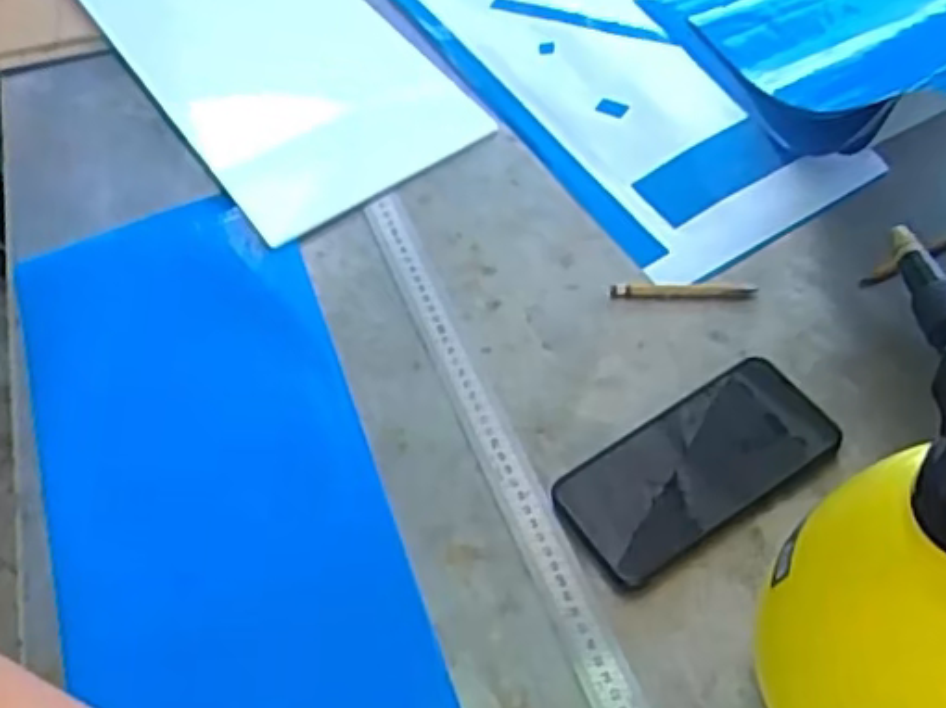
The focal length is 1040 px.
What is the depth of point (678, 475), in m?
0.617
